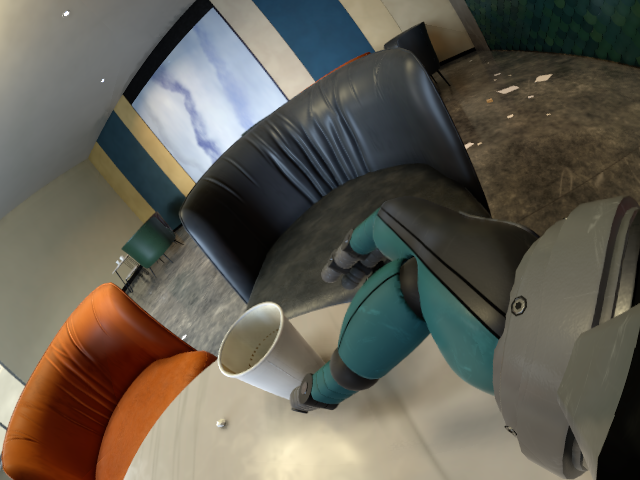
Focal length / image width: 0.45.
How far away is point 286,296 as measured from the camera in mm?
648

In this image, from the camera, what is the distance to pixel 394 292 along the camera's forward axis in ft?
0.28

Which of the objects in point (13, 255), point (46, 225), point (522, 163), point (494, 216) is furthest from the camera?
point (46, 225)

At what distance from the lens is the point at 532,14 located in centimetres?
152.9

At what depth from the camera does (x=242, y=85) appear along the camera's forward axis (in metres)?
4.17

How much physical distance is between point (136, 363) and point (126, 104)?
19.750 ft

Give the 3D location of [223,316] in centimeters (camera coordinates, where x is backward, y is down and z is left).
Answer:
(-168.3, 48.0, 60.5)

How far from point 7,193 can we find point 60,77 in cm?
260.5

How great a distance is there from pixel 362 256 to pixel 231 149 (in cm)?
88.3

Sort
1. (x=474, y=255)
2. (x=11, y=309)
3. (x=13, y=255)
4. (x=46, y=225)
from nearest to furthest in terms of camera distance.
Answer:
1. (x=474, y=255)
2. (x=11, y=309)
3. (x=13, y=255)
4. (x=46, y=225)

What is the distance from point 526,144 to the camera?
1.12 m

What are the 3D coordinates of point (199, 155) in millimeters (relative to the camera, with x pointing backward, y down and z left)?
(-5156, -1672, 2385)

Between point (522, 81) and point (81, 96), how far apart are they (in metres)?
5.83

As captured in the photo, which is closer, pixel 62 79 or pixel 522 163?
pixel 522 163

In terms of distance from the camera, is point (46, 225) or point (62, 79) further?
point (46, 225)

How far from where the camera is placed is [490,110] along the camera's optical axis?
5.215 ft

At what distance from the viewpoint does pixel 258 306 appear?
23.6 centimetres

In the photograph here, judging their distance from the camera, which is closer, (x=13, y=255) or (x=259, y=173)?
(x=259, y=173)

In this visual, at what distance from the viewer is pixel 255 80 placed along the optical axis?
4091mm

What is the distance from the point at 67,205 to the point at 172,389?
6.86m

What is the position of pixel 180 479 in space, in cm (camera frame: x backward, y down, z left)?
(-21.2, 26.6, 15.5)

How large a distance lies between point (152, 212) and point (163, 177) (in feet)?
4.16

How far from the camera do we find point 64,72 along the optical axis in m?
2.23
